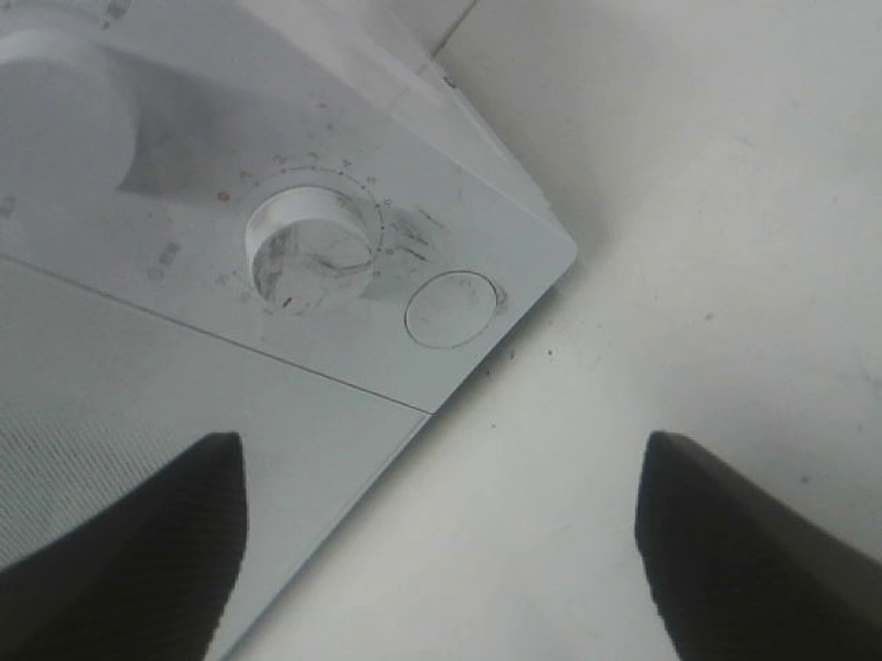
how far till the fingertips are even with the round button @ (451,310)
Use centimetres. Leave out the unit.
13.3

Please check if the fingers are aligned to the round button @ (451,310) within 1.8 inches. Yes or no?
yes

